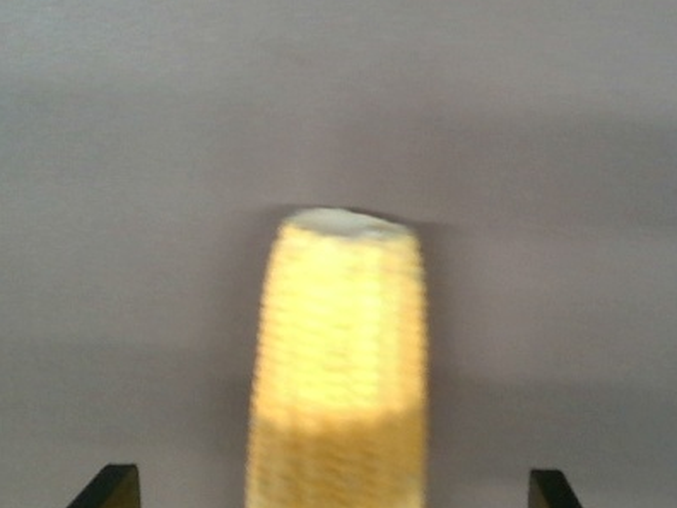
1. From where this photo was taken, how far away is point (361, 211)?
Around 18.8 cm
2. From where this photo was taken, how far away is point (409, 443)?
Around 16.5 cm
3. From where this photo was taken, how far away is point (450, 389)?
Around 20.0 cm
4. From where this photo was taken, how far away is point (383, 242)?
Around 15.6 cm
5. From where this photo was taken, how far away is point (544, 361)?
Around 19.4 cm
